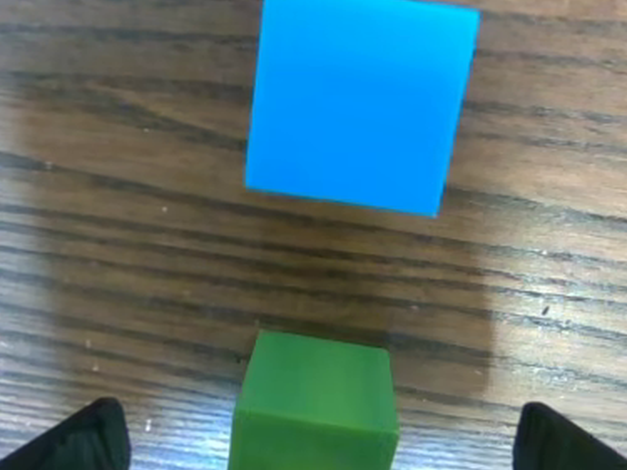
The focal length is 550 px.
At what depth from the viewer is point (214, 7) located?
0.090m

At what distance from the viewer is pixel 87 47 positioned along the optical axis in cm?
9.3

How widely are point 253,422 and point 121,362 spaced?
0.041 meters

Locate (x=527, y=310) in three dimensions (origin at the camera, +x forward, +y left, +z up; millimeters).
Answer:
(104, -41, -14)

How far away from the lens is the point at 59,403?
4.48 inches

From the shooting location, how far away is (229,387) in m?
0.111

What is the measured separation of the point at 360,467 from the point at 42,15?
3.53 inches

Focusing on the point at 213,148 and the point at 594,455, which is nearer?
the point at 594,455

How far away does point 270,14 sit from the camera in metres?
0.065

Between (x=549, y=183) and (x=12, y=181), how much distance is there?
0.097 m

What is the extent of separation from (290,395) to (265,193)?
3.6 cm

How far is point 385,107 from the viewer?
6.7 cm

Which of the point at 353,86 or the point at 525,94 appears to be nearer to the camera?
the point at 353,86

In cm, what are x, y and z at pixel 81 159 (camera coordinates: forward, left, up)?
(9.9, 4.2, 1.3)

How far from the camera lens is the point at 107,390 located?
0.368 feet

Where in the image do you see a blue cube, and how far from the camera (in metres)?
(361, 92), 0.067 metres

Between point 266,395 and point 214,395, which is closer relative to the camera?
point 266,395

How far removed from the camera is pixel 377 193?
71 millimetres

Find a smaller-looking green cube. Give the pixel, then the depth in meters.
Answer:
(313, 437), 0.083 meters
